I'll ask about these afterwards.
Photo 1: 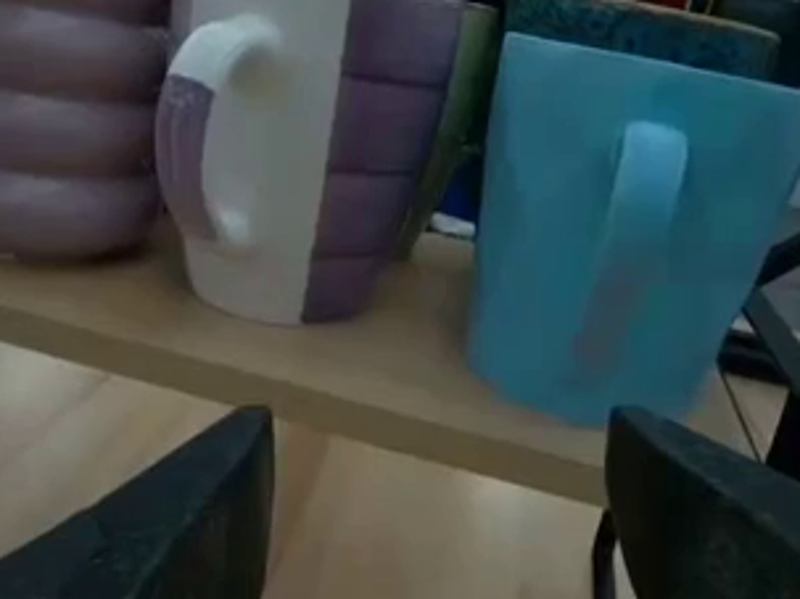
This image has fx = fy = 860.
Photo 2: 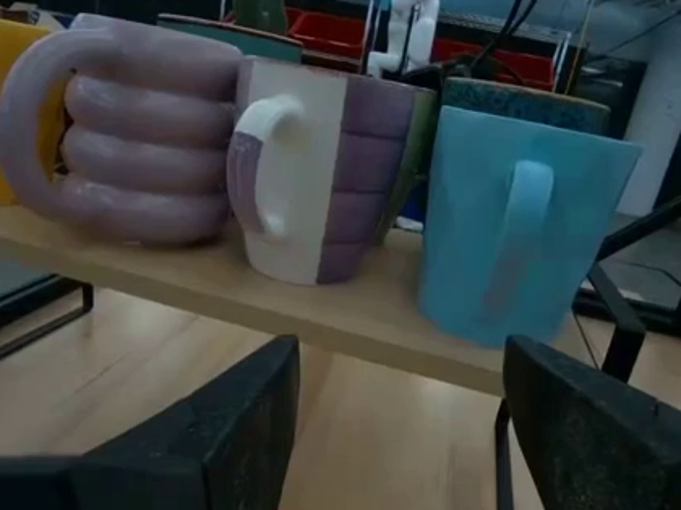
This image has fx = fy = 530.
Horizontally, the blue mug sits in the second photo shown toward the right.
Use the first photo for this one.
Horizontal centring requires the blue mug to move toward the left.
